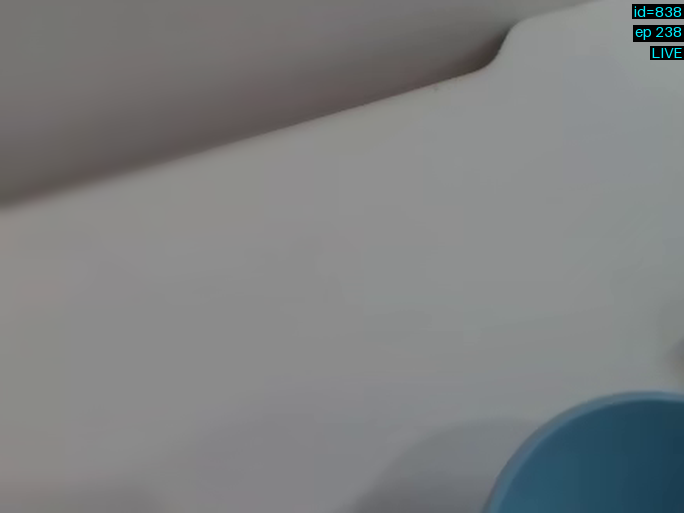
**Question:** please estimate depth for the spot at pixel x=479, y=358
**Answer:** 35.2 cm

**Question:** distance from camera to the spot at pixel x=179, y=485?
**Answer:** 28.9 cm

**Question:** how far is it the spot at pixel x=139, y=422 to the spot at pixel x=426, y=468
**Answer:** 9.6 cm

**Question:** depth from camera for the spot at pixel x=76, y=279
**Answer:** 32.5 cm

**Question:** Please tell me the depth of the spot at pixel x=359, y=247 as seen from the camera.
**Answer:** 37.0 cm

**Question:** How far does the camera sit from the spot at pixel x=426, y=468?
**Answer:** 31.6 cm

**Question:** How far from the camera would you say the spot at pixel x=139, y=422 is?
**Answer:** 29.8 cm

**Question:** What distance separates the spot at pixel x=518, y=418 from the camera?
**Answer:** 33.9 cm

